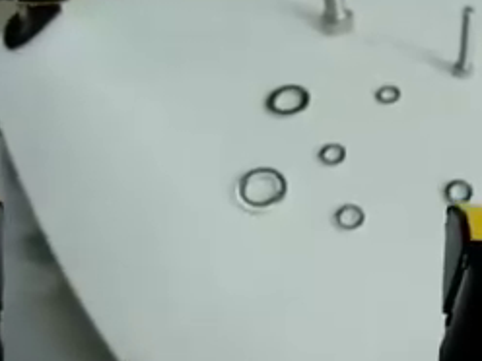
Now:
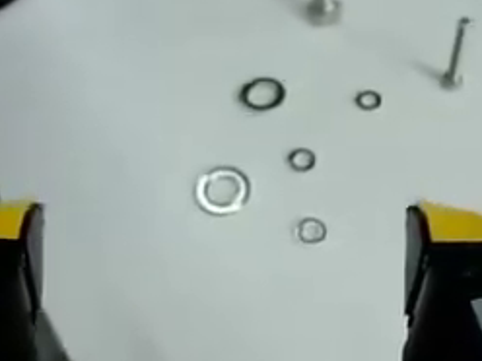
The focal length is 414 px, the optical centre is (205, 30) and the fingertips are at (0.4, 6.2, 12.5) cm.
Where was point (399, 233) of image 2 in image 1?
[438, 231]
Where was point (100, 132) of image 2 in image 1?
[134, 148]
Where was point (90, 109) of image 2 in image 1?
[122, 128]
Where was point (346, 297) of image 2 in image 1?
[389, 275]
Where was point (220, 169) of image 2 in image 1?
[256, 171]
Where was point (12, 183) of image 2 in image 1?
[48, 204]
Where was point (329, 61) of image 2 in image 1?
[347, 64]
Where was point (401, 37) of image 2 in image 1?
[412, 35]
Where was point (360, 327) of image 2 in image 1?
[397, 304]
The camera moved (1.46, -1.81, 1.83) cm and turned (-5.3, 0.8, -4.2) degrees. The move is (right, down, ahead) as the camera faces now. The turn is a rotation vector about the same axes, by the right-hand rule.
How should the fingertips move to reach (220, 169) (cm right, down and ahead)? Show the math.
In image 1: (256, 171)
Lens distortion: small
Without the rotation = (256, 171) rotated by (5.3, -0.8, 4.2) degrees = (240, 132)
Shift in y = 132 − 169 = -37 px
Pixels from centre = 132 − 30 = 102 px
Depth = (focal length × move down − pixels from centre × move ahead) / shift = (414 × (-1.81) − 102 × 1.83) / (-37) = (-749.34 − 186.66) / (-37) = -936 / (-37) = 25.3 cm
Right of the camera ≈ 1.0 cm
Down from the camera ≈ 8.9 cm
Offset = (right, down, depth) − fingertips = (1.0, 8.9, 25.3) − (0.4, 6.2, 12.5) = (0.6, 2.7, 12.8) cm
Would closing now pinch that exact spot? no
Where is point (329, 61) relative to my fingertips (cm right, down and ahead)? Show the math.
In image 1: (347, 64)
Lens distortion: small
Without the rotation = (347, 64) rotated by (5.3, -0.8, 4.2) degrees = (339, 36)
Shift in y = 36 − 61 = -25 px
Pixels from centre = 36 − 30 = 6 px
Depth = (focal length × move down − pixels from centre × move ahead) / shift = (414 × (-1.81) − 6 × 1.83) / (-25) = (-749.34 − 10.98) / (-25) = -760.32 / (-25) = 30.4 cm
Right of the camera ≈ 9.4 cm
Down from the camera ≈ 2.3 cm
Offset = (right, down, depth) − fingertips = (9.4, 2.3, 30.4) − (0.4, 6.2, 12.5) = (9.0, -3.9, 17.9) cm
Would closing now pinch that exact spot? no
